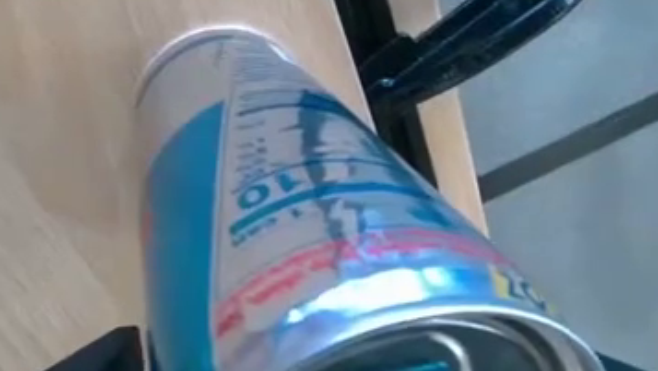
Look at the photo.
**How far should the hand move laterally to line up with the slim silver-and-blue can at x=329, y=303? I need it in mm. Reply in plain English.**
Taken left-right from the claw, the slim silver-and-blue can at x=329, y=303 is located 6 mm left.

